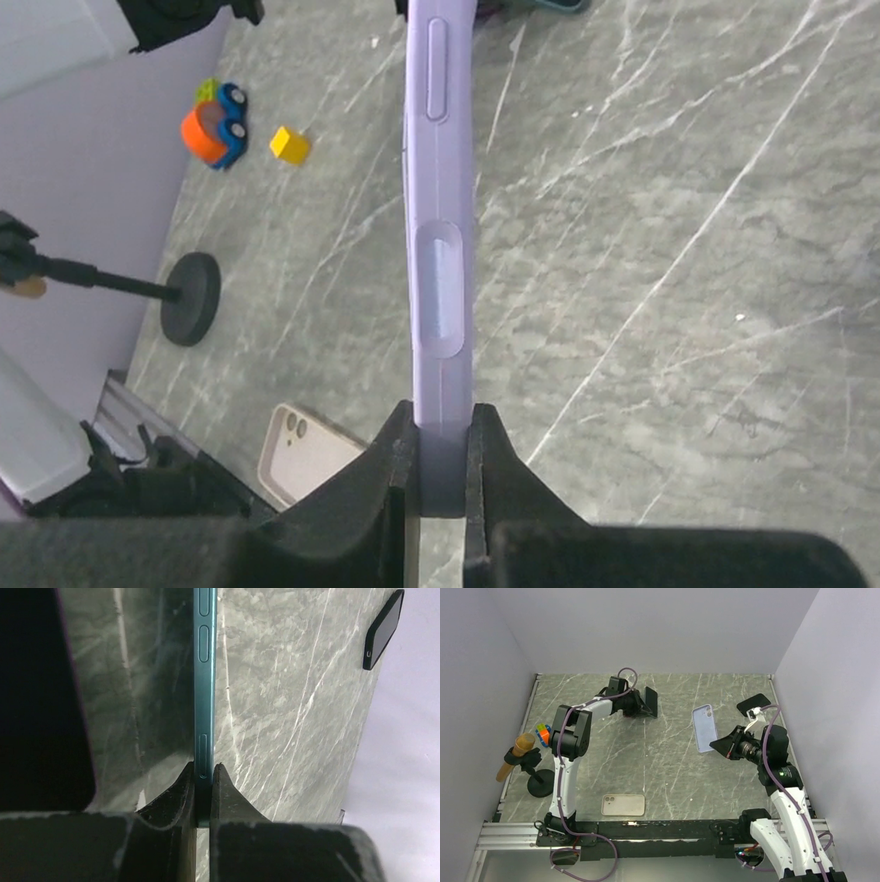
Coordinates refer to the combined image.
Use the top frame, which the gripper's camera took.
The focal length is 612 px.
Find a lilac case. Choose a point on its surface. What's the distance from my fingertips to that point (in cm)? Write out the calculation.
Where the fingertips would meet: pixel (450, 412), depth ≈ 14.9 cm
Lilac case: pixel (443, 212), depth ≈ 11.8 cm
Ahead = object depth - fingertip depth = 11.8 - 14.9 = -3.1 cm
Right of the fingertips ≈ 0.0 cm
Down from the fingertips ≈ -4.2 cm
Total distance = √(ahead² + right² + down²) = √((-3.1)² + 0.0² + (-4.2)²) = 5.2 cm
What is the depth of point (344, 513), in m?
0.079
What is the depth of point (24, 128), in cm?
68.1
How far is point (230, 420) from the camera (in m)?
0.611
